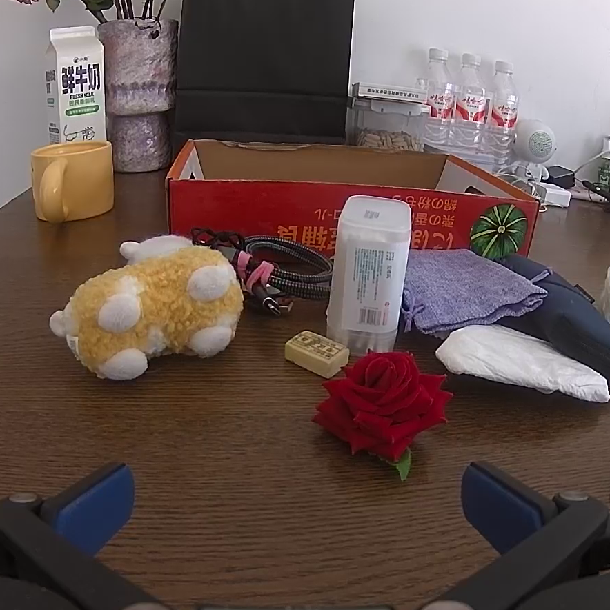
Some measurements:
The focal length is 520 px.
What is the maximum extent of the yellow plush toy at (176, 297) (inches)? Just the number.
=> 3.7
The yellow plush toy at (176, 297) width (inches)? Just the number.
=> 2.6
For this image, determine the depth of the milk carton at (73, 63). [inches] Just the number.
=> 23.1
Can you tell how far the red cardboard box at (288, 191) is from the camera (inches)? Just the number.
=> 15.4
